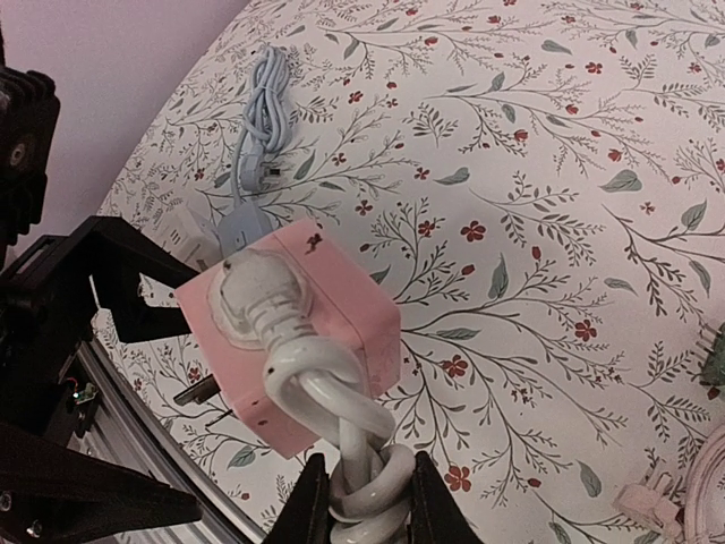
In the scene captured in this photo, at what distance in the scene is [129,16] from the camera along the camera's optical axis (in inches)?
18.54

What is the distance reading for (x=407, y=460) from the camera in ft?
0.264

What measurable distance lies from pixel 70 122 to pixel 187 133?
9.19 inches

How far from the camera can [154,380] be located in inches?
13.54

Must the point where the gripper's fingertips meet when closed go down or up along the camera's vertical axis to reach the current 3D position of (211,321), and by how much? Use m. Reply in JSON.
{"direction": "up", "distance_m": 0.036}

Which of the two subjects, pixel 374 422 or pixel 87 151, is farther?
pixel 87 151

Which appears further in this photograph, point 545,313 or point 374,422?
point 545,313

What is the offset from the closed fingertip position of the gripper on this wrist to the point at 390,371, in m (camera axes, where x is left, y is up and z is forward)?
(-0.008, 0.018, 0.036)

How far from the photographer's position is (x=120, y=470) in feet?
0.266

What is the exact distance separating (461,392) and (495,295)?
0.068m

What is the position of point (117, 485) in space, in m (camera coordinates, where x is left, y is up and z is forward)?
(0.066, -0.058, 0.078)

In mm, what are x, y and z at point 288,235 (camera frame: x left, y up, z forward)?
(27, 12, 135)

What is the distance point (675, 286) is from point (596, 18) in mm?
286

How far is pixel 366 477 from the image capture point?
0.079 meters

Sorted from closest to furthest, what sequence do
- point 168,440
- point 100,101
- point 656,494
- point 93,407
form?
point 656,494
point 168,440
point 93,407
point 100,101

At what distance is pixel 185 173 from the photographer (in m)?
0.443

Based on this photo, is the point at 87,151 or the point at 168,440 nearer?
the point at 168,440

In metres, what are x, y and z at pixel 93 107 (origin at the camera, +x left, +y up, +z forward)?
(0.448, 0.270, 0.492)

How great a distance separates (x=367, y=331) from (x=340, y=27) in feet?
1.511

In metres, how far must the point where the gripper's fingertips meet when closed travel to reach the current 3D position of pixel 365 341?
0.037

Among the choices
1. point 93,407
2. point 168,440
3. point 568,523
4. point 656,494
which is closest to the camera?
point 656,494

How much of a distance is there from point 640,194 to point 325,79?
33.7 cm

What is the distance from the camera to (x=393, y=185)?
1.018 feet

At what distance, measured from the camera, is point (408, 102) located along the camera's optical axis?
33.8 centimetres

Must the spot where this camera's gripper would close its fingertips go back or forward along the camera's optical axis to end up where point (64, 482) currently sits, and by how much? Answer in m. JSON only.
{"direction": "back", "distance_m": 0.024}

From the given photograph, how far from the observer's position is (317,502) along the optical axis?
0.229ft

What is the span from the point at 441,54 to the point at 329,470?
1.263 ft
